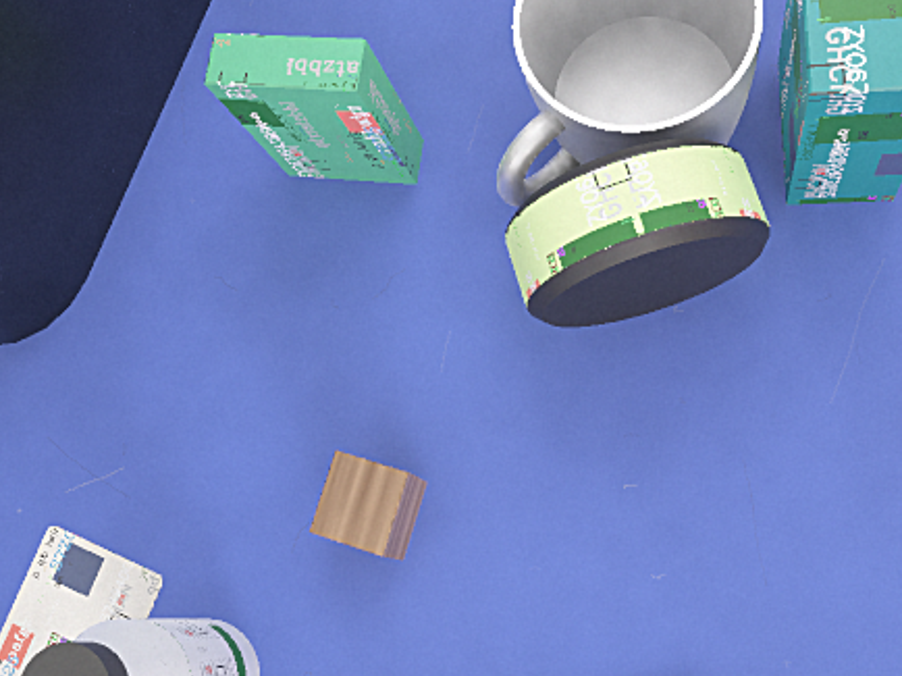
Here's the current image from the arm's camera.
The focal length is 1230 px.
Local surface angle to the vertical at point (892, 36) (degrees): 90
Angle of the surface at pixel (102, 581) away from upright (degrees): 90
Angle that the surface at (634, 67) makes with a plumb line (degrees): 90
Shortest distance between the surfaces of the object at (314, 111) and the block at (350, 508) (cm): 11.1
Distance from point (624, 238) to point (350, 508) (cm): 13.7
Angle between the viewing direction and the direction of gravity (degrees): 17
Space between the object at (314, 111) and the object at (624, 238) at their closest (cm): 5.6
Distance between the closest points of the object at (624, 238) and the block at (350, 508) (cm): 6.9
